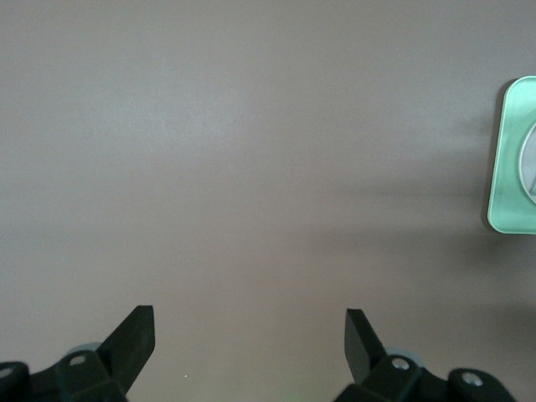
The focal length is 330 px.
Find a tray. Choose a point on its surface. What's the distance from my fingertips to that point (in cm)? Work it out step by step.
Where the fingertips would meet: pixel (250, 327), depth ≈ 16.4 cm
Tray: pixel (511, 167), depth ≈ 55.7 cm
Forward = object depth − fingertip depth = 55.7 − 16.4 = 39.3 cm
Right of the fingertips ≈ 42.7 cm
Down from the fingertips ≈ -12.6 cm
Straight-line distance = √(forward² + right² + down²) = √(39.3² + 42.7² + (-12.6)²) = 59.4 cm
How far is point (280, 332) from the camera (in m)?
0.625
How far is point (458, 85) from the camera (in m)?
0.545
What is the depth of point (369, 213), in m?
0.584
